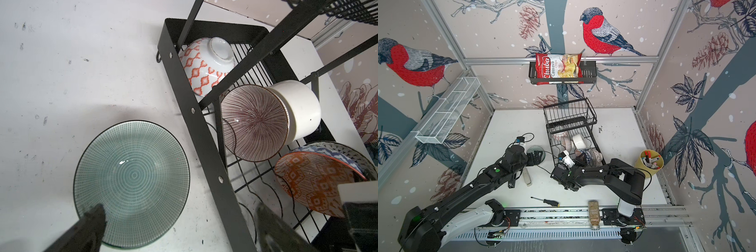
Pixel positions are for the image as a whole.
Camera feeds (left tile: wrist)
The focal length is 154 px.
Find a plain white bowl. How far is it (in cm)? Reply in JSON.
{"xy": [302, 110], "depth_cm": 23.9}
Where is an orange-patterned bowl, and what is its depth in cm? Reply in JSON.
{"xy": [315, 180], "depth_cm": 27.9}
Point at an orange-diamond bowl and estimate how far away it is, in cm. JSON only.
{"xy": [205, 67], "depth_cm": 25.3}
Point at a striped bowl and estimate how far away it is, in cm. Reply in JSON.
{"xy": [254, 122], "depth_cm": 27.5}
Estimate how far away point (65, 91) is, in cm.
22.6
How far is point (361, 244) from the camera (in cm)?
12.7
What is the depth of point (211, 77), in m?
0.26
